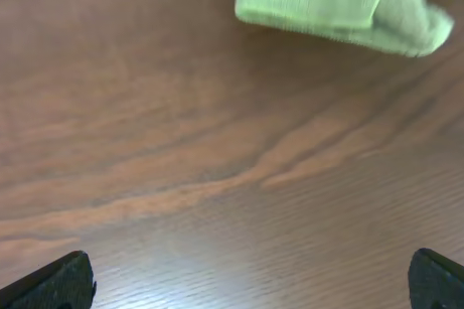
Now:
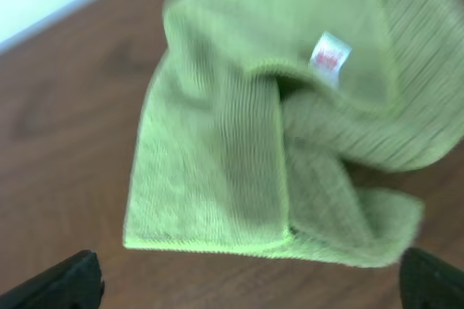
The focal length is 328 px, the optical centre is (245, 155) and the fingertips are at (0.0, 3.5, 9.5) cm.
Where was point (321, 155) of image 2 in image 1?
out of view
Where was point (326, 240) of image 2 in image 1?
[396, 27]
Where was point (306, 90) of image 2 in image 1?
out of view
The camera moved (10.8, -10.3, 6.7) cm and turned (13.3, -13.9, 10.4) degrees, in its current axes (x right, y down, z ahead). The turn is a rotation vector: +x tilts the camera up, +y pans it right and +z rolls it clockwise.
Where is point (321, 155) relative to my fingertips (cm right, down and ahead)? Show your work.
Match in image 1: out of view, so can't triangulate
Depth by eye ≈ 17.2 cm
Right of the camera = (x − centre x) × depth ÷ focal length = (321 − 245) × 17.2 ÷ 328 = 4.0 cm
Down from the camera = (y − centre y) × depth ÷ focal length = (155 − 155) × 17.2 ÷ 328 = 0.0 cm
From the fingertips = (right, down, depth) − fingertips = (4.0, 0.0, 17.2) − (0.0, 3.5, 9.5) = (4.0, -3.5, 7.7) cm
Between the fingers? no
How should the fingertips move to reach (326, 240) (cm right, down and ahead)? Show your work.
Match in image 1: (396, 27)
Lens distortion: small
Without the rotation = (396, 27) rotated by (-13.3, 13.9, -10.4) degrees = (467, 63)
Shift in y = 63 − 240 = -177 px
Pixels from centre = 63 − 155 = -92 px
Depth = (focal length × move down − pixels from centre × move ahead) ÷ shift = (328 × (-10.3) − (-92) × 6.7) ÷ (-177) = (-3378.4 − (-616.4)) ÷ (-177) = -2762 ÷ (-177) = 15.6 cm
Right of the camera = (x − centre x) × depth ÷ focal length = (326 − 245) × 15.6 ÷ 328 = 3.9 cm
Down from the camera = (y − centre y) × depth ÷ focal length = (240 − 155) × 15.6 ÷ 328 = 4.0 cm
From the fingertips = (right, down, depth) − fingertips = (3.9, 4.0, 15.6) − (0.0, 3.5, 9.5) = (3.9, 0.5, 6.1) cm
Between the fingers? no
